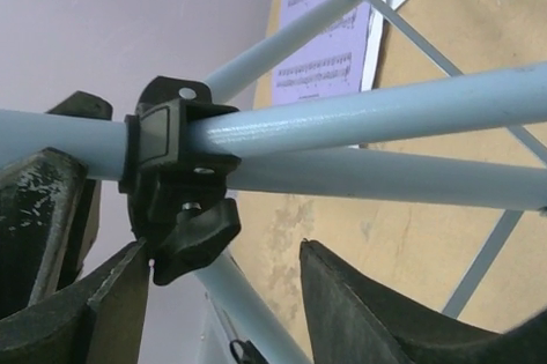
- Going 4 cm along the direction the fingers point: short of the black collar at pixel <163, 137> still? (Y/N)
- N
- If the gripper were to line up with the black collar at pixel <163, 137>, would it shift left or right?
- left
